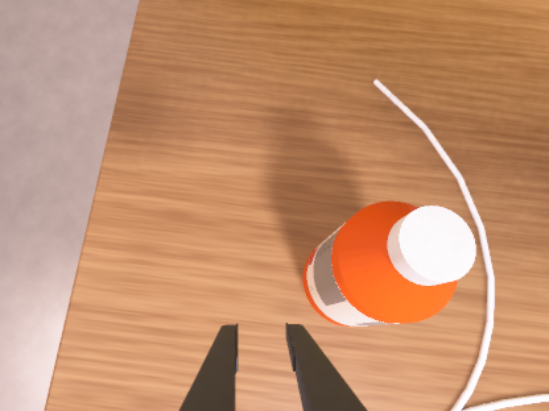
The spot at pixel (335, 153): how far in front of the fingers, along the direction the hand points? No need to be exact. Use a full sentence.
In the pointing direction, the distance still to close between the jaws and the spot at pixel (335, 153) is 20 centimetres.
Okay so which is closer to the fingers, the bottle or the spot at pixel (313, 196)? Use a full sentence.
When the bottle and the spot at pixel (313, 196) are compared by distance to the fingertips, the closer is the bottle.
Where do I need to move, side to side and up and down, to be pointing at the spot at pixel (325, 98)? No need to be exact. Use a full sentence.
The sideways and vertical offset from the gripper's axis to the spot at pixel (325, 98) is 6 centimetres right and 8 centimetres up.
